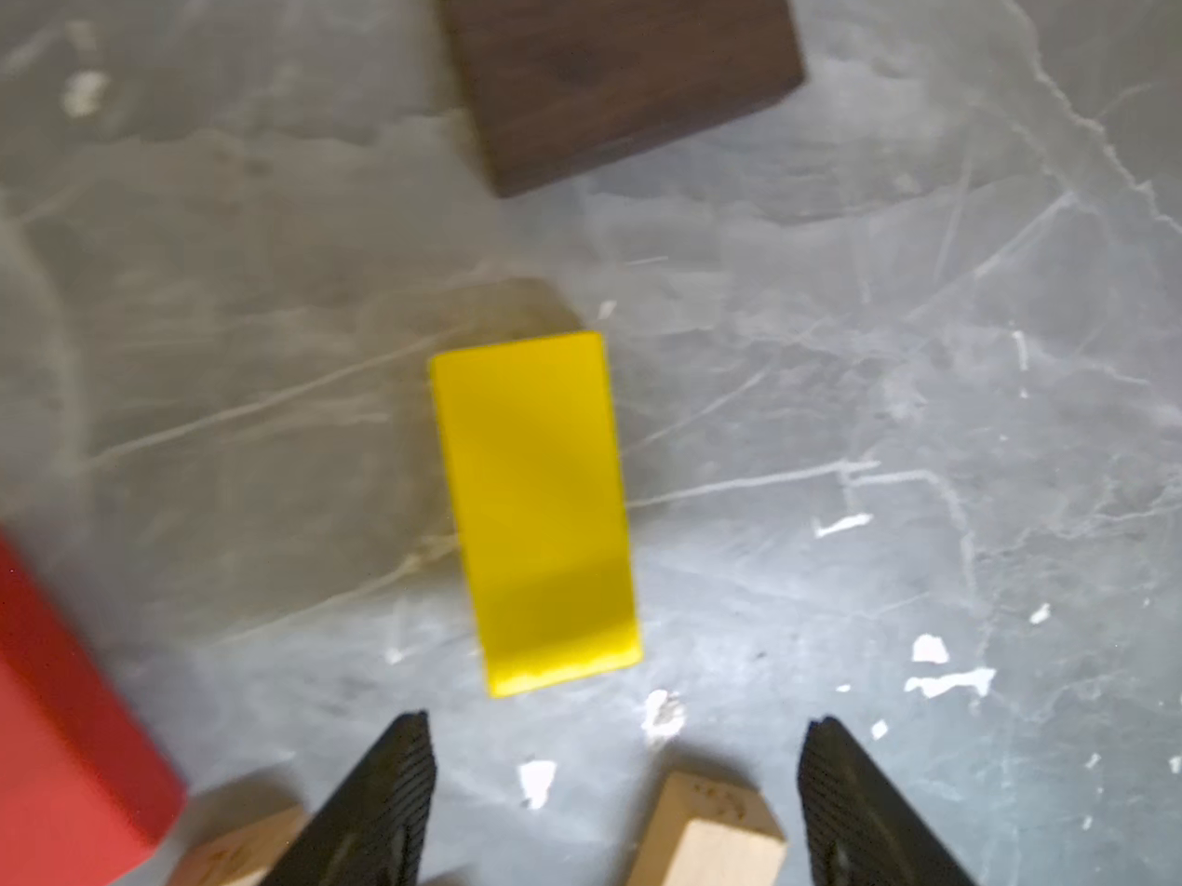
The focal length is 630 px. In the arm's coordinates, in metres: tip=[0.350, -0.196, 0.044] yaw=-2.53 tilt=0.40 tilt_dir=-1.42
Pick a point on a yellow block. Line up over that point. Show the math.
Yellow block: at (536, 516)
Where the gripper would land: (585, 672)
Offset right in the picture ≈ -0.009 m
Offset up in the picture ≈ 0.029 m
Picture right, in the arm's axes = (cos(yaw), sin(yaw)) = (cos(-2.53), sin(-2.53)) = (-0.819, -0.574)
Picture up, in the arm's axes = (-sin(yaw), cos(yaw)) = (0.574, -0.819)
Move = offset right × picture right + offset up × picture up = -0.009 × (-0.819, -0.574) + 0.029 × (0.574, -0.819) = (0.024, -0.019) m
Target = tip + move = (0.350, -0.196) + (0.024, -0.019) = (0.374, -0.215) m
Length of the move = √(0.024² + (-0.019)²) = 0.031 m
Already lined up (within 0.02 m)? 0.031 ≥ 0.02, so no
